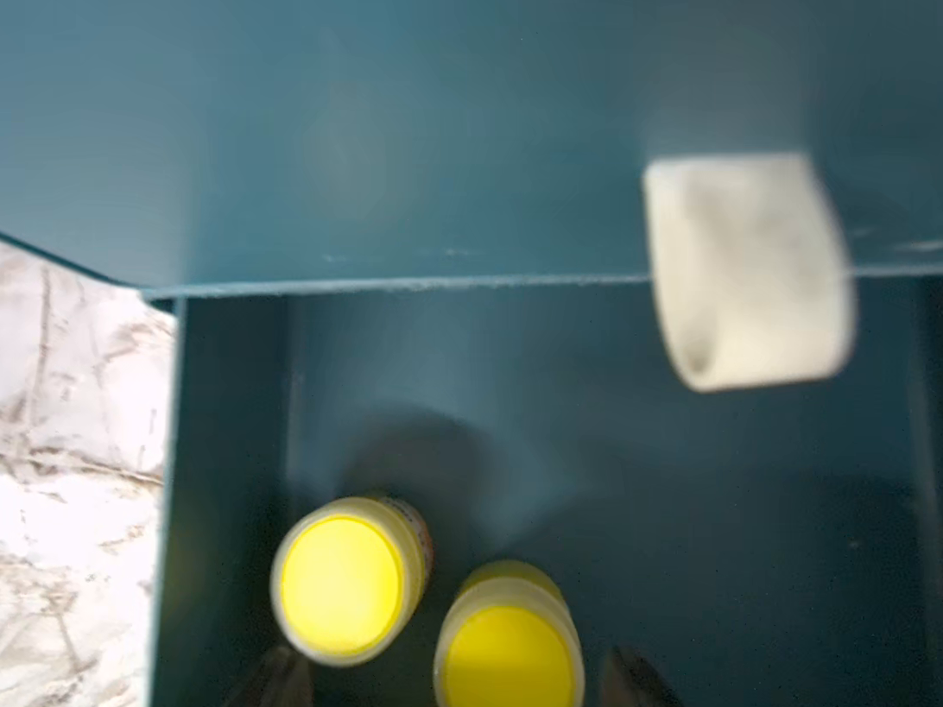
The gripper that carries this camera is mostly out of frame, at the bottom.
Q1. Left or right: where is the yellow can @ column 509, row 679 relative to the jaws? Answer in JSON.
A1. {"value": "right"}

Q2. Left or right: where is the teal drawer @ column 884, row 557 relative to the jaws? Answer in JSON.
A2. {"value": "right"}

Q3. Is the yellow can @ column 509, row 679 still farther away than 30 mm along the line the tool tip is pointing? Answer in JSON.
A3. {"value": false}

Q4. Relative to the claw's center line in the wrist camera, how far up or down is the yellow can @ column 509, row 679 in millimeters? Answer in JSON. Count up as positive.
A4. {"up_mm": -28}

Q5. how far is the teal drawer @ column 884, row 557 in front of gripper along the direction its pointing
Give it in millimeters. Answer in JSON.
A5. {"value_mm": 52}

